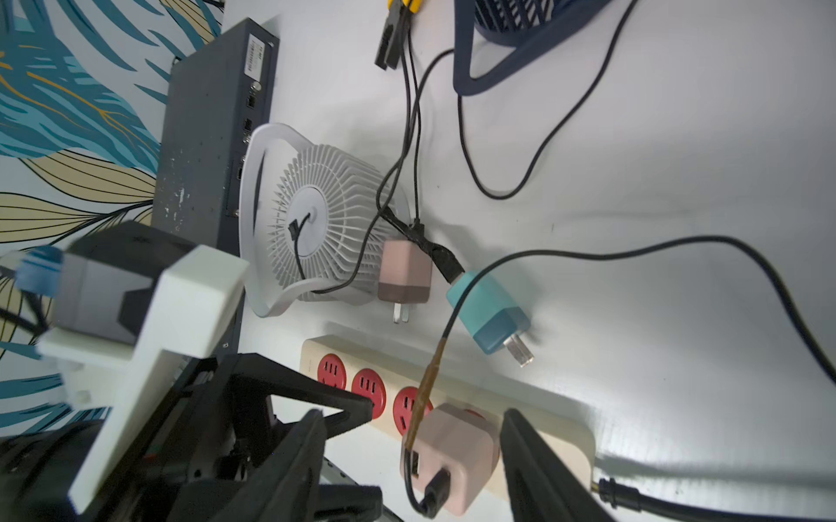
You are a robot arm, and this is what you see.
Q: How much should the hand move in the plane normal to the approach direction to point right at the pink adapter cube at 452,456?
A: right by 0.020 m, then down by 0.064 m
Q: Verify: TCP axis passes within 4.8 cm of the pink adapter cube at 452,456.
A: no
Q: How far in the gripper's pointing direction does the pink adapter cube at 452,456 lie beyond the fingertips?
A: around 0.029 m
